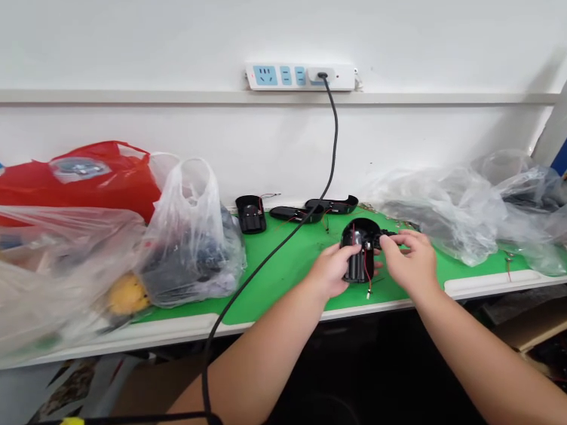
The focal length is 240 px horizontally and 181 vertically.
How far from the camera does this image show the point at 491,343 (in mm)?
216

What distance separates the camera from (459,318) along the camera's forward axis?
9.42 inches

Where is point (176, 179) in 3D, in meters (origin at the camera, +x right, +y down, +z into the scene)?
(-0.145, -0.062, 0.408)

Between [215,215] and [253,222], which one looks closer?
[215,215]

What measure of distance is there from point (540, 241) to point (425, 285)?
316 mm

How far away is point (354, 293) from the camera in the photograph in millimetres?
384

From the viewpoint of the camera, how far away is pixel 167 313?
0.43 meters

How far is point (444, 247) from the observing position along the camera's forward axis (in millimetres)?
412

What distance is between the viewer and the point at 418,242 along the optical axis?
11.84 inches

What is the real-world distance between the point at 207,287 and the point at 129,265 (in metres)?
0.11

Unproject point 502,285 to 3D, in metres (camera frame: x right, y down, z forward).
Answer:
(0.376, 0.171, 0.322)

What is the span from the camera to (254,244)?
1.893ft

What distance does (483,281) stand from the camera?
1.098ft

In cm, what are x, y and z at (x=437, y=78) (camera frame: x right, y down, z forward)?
(30.1, -35.8, 41.3)

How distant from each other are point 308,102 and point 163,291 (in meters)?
0.47

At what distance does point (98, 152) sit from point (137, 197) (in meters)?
0.15

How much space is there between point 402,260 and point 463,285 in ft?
0.56

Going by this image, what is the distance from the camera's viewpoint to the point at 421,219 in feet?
1.61

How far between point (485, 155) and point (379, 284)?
51.2 cm
